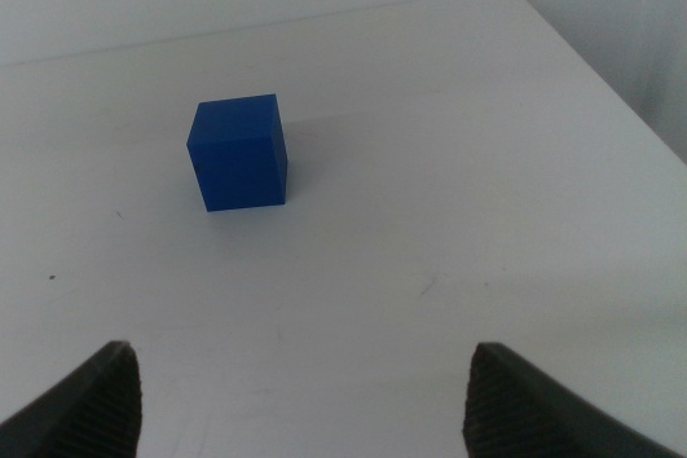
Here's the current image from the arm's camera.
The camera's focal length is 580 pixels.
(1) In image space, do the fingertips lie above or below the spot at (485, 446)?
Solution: above
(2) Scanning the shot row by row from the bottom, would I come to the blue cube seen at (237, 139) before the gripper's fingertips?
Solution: no
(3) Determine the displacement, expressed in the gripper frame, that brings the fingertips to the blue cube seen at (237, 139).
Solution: 2.6 cm left, 0.5 cm up and 22.9 cm forward
